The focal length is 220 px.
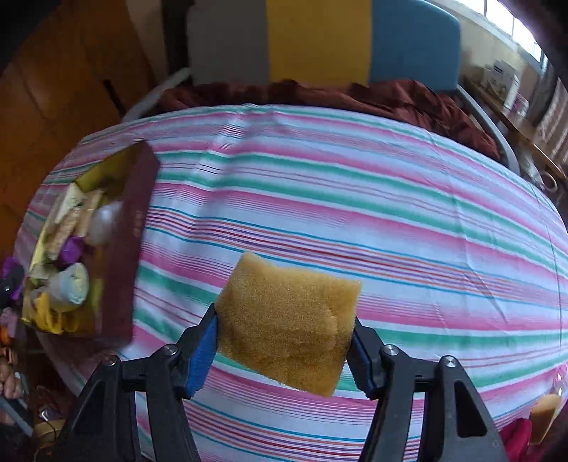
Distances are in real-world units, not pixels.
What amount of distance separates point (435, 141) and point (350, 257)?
29.3cm

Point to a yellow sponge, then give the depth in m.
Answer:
(287, 320), 0.092 m

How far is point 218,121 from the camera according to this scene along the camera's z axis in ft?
1.106

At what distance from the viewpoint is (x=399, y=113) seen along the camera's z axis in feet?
1.148

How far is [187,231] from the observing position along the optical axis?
23.2cm

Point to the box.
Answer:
(124, 248)

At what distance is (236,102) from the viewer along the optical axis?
1.245 feet

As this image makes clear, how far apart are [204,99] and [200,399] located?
612 mm

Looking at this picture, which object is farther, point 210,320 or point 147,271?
point 147,271

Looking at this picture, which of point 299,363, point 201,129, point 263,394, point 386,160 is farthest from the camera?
point 201,129

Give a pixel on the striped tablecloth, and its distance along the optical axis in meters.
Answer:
(390, 213), 0.221 meters

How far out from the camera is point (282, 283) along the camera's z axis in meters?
0.097

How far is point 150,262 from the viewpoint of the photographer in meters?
0.222

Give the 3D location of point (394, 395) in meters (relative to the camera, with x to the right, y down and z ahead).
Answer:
(0.036, 0.045, 0.049)

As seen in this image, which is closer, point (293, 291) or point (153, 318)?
point (293, 291)

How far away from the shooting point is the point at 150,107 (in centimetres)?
59.0

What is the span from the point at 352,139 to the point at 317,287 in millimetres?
275

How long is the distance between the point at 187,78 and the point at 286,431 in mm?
1178

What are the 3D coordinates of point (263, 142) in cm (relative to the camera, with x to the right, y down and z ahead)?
(-2.2, -15.2, 28.9)

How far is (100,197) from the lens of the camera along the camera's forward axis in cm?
30.0
